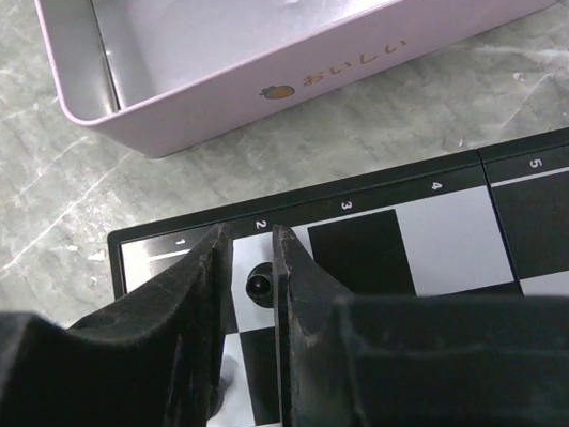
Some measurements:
The depth of the board seen at [568, 212] is 15.2cm.
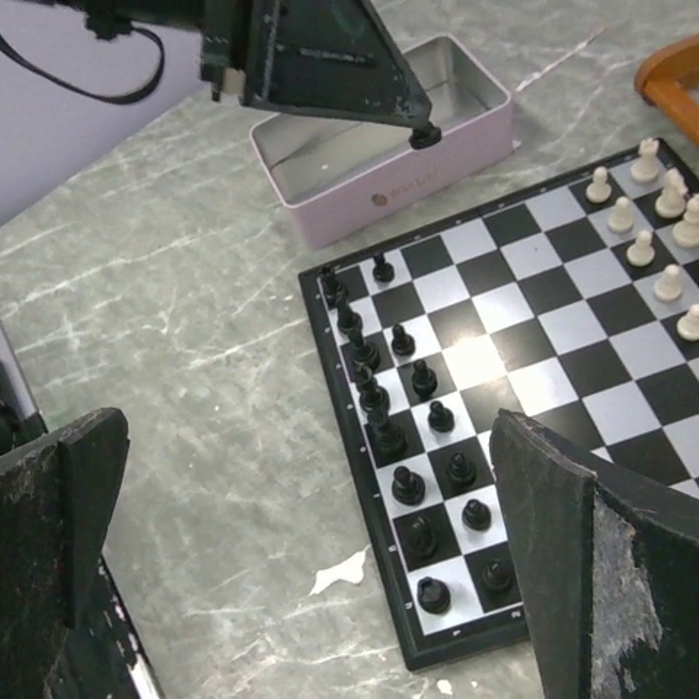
The depth of the board seen at [536, 321] is 40.4cm.
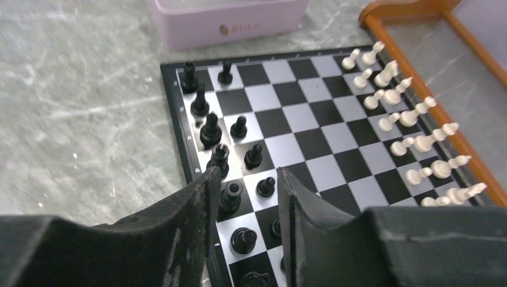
The depth of the board seen at [296, 97] is 28.4cm.
